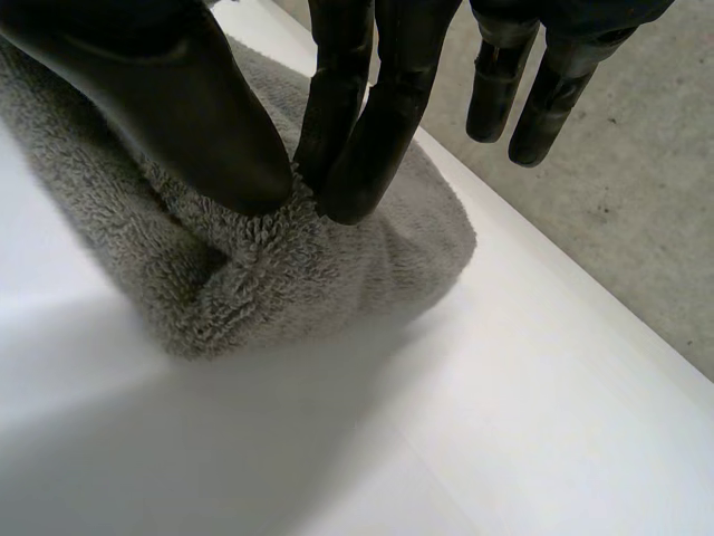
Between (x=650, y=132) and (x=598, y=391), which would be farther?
(x=650, y=132)

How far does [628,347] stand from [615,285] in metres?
0.130

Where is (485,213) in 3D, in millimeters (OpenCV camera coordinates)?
(174, -66, 576)

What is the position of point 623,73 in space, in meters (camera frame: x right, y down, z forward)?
(0.350, -0.248, 0.564)

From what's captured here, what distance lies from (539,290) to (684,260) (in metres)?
0.230

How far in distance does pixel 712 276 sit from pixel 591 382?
0.284 meters

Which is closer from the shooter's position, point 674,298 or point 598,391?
point 598,391

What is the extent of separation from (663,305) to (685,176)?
0.538ft

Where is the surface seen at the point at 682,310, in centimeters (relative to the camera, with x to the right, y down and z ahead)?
(42.0, 6.0, 55.5)

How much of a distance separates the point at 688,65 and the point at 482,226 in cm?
31.4

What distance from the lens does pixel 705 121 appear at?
522 mm

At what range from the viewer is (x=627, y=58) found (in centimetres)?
55.9

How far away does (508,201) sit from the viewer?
66.3 centimetres

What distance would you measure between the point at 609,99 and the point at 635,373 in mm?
355

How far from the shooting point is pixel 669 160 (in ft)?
1.790

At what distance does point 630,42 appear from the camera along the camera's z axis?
1.825 feet

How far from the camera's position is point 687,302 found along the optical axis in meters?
0.551

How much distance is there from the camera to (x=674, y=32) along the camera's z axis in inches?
20.86

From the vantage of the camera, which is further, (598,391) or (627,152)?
(627,152)

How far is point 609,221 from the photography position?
591 millimetres

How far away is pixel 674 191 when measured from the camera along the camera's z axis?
54.7 cm
